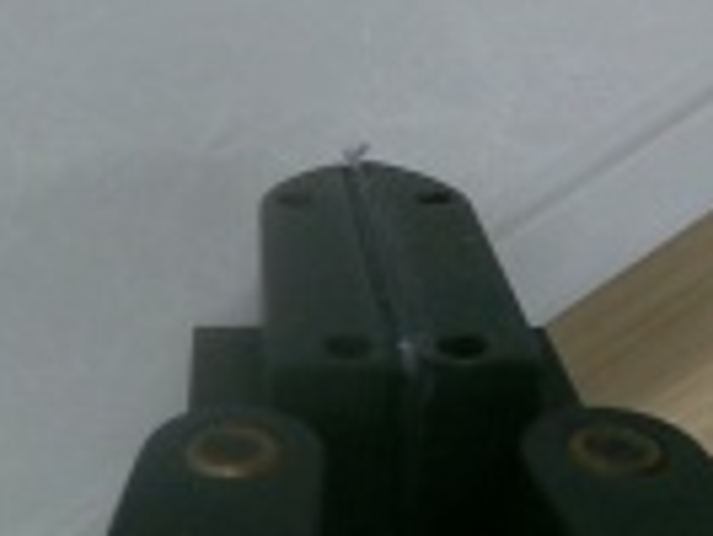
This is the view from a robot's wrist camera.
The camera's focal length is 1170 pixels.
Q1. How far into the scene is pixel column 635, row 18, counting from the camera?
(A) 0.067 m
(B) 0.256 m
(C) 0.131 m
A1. C

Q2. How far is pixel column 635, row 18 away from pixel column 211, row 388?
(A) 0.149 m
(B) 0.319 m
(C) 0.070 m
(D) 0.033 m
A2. C

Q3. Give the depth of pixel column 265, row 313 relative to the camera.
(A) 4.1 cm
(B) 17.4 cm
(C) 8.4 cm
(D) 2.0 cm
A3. C

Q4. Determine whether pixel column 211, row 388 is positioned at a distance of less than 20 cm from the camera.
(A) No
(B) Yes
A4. B

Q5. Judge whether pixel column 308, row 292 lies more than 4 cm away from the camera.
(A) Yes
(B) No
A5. A

